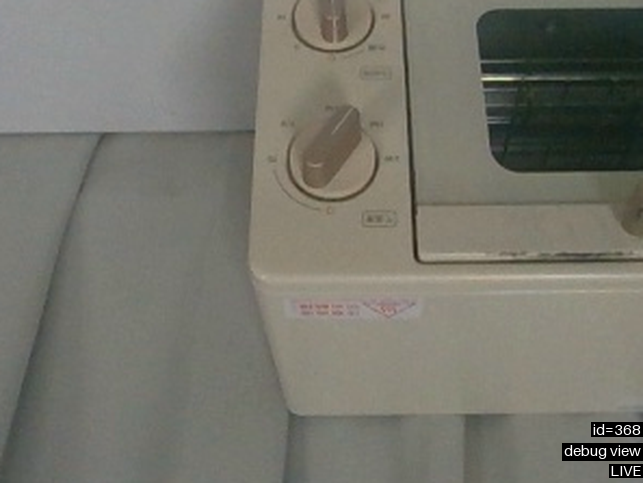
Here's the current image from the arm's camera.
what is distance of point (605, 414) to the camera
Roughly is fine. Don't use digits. fifty centimetres
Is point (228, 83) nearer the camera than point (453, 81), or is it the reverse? point (453, 81)
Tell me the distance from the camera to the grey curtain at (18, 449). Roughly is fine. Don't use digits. fifty-one centimetres
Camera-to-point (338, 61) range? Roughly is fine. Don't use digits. thirty-seven centimetres
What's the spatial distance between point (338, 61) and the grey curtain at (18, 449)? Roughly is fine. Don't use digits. thirty centimetres
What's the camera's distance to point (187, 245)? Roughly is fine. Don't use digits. fifty-six centimetres
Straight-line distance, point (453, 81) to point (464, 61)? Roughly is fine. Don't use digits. one centimetre
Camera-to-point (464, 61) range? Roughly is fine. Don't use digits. thirty-seven centimetres
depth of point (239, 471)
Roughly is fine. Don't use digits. forty-eight centimetres
